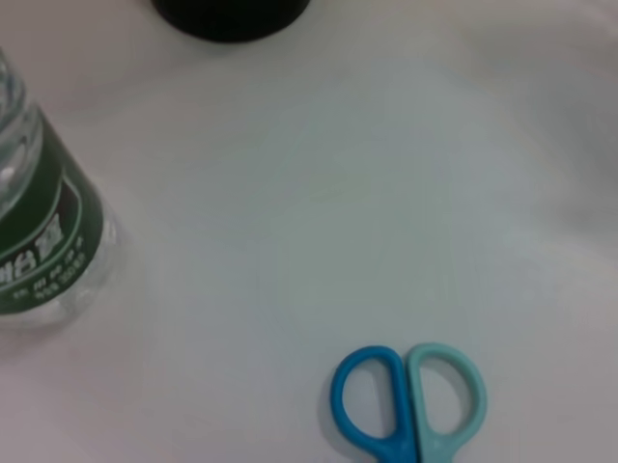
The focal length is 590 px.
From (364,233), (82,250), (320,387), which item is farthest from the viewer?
(364,233)

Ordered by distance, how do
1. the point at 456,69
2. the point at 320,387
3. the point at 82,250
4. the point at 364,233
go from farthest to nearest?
the point at 456,69 > the point at 364,233 > the point at 320,387 > the point at 82,250

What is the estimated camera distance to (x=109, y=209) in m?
0.219

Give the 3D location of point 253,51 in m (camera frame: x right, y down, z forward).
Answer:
(-0.022, -0.082, 0.264)

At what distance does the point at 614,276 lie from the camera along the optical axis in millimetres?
228

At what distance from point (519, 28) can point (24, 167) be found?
0.738 ft

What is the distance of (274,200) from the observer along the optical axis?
237mm

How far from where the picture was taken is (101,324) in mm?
216

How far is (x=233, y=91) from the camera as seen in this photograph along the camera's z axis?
256mm

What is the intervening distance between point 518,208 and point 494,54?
3.01 inches

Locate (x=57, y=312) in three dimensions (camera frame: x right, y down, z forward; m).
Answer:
(-0.082, 0.026, 0.200)

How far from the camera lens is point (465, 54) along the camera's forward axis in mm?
267

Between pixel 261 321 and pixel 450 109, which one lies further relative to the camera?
pixel 450 109

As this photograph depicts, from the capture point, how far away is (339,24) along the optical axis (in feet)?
0.890

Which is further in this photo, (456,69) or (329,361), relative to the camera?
(456,69)

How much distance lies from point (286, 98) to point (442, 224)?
8.6cm

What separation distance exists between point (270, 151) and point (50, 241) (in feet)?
0.339

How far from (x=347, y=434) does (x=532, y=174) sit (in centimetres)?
13.0

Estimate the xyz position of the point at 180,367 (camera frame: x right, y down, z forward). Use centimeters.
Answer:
(-4.3, 4.8, 21.0)

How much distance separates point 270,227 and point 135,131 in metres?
0.072

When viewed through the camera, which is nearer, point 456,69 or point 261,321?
point 261,321

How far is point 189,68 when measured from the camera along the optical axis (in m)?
0.260

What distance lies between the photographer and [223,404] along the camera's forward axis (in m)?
0.206
